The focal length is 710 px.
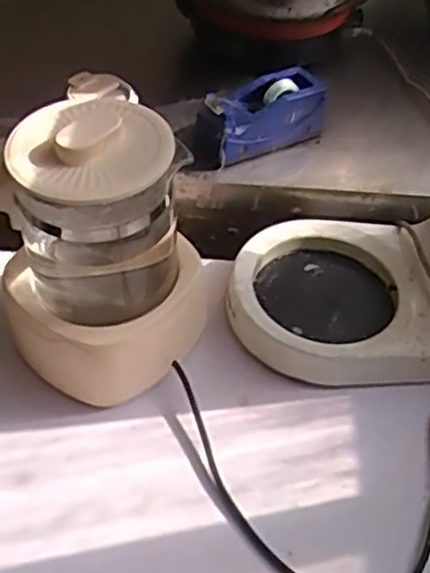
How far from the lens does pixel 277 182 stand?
2.621ft

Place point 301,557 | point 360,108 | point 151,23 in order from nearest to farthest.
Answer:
point 301,557
point 360,108
point 151,23

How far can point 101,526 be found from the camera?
59.7 centimetres

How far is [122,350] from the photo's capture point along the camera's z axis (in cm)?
61.0

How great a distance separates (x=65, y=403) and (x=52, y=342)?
0.095 m

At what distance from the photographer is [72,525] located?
59.8 cm

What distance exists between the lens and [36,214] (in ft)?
1.767

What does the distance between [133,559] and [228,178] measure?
15.97 inches

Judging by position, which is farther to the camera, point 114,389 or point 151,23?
point 151,23

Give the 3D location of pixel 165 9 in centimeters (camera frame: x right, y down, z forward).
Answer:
(-8.0, -43.8, 108.7)

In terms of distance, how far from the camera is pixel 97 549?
0.586m

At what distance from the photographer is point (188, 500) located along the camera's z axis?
0.617 m

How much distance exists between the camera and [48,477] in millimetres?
635

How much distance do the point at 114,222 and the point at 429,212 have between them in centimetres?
42.1

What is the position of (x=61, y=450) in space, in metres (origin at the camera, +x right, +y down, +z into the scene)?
(-0.133, 0.141, 0.650)

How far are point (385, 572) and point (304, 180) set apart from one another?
42.4 centimetres

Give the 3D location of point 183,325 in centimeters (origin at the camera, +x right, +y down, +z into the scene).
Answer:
(-2.9, 3.5, 67.1)

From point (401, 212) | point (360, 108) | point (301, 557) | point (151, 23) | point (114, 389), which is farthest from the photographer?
point (151, 23)

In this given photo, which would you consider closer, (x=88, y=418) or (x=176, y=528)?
(x=176, y=528)

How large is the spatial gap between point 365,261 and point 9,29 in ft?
2.996

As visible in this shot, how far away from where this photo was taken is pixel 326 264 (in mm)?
787

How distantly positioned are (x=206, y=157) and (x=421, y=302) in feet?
0.953

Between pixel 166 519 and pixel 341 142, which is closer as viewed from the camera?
pixel 166 519
